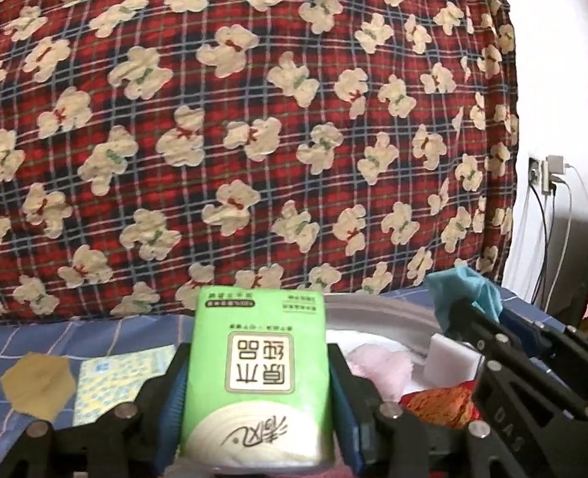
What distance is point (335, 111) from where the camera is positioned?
414mm

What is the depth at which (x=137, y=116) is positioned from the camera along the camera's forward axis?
0.315 metres

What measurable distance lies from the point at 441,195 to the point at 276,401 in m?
0.516

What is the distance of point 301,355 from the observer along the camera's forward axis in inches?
3.89

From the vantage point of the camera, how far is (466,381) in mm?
231

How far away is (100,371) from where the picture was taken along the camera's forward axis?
0.651 feet

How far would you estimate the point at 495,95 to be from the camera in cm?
50.3

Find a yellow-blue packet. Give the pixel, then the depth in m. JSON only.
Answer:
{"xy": [120, 376], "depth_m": 0.196}

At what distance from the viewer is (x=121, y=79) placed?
11.62 inches

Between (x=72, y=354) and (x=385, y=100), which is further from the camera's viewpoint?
(x=385, y=100)

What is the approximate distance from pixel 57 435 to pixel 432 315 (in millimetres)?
337

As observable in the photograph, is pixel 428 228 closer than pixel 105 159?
No

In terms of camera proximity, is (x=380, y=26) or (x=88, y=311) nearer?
(x=88, y=311)

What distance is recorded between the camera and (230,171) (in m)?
0.382

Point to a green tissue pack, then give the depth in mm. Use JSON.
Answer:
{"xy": [259, 376], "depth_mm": 91}

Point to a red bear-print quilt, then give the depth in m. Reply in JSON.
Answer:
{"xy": [191, 128], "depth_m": 0.347}

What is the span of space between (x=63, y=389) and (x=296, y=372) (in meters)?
0.263

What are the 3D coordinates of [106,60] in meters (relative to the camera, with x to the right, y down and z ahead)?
(-0.216, -0.227, 0.280)

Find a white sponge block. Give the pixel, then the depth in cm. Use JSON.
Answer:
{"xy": [451, 364], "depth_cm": 24.7}

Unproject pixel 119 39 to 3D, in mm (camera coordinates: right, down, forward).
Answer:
(-202, -257, 280)

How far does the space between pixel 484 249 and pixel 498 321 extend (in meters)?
0.535
